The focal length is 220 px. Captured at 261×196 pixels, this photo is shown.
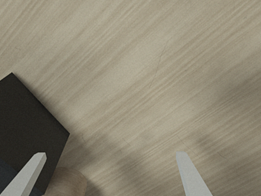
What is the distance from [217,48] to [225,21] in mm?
14

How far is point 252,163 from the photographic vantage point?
0.154m

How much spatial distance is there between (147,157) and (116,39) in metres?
0.084

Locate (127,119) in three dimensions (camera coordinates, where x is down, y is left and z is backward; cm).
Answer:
(1.4, 0.2, -13.8)

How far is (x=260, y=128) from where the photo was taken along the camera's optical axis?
0.140m

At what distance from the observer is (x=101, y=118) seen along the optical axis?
0.138 m

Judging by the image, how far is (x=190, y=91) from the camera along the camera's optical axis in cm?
12.9

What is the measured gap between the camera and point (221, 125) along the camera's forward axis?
13.9 cm

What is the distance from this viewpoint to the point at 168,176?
160 millimetres

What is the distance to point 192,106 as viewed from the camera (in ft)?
0.437

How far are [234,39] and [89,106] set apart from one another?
0.295 feet

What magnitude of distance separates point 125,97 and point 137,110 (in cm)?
1.2

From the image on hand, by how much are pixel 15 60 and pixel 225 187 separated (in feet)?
0.557

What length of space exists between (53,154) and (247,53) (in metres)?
0.119

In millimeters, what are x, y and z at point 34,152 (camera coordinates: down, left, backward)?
(27, 48, -107)

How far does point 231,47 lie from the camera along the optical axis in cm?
11.7

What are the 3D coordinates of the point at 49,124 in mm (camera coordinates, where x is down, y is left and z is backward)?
(16, 48, -128)

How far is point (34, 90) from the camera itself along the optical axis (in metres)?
0.129
